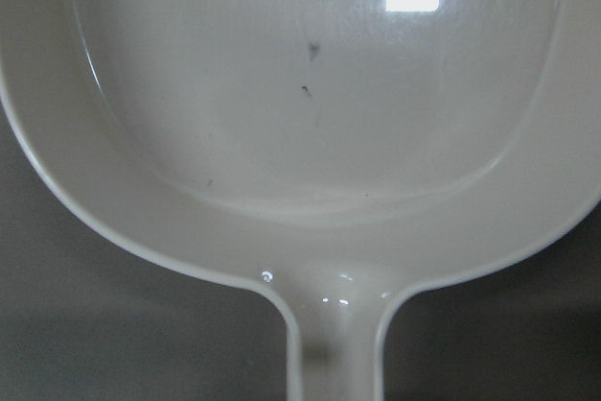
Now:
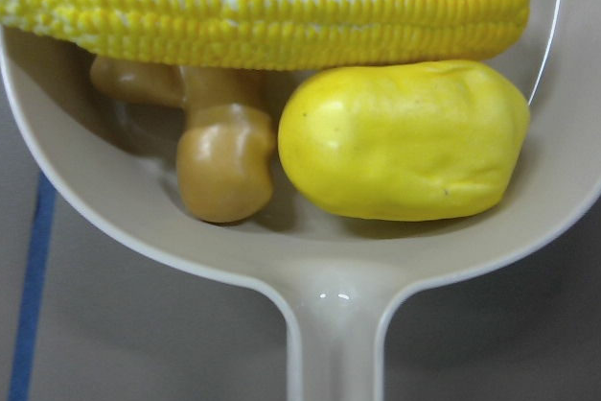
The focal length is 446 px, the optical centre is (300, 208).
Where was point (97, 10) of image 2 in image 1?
out of view
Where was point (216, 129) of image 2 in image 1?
out of view
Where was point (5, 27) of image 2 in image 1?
out of view
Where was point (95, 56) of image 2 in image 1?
out of view
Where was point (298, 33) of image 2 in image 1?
out of view
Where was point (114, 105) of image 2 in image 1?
out of view
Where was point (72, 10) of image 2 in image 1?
out of view
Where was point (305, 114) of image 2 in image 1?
out of view
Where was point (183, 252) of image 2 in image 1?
moved
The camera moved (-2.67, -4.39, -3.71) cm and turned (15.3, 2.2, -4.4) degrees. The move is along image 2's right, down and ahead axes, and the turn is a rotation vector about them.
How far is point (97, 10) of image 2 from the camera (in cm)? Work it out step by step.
In image 1: out of view, so can't triangulate
Depth ~ 12.3 cm
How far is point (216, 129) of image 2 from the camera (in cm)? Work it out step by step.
In image 1: out of view, so can't triangulate
Depth ~ 16.0 cm
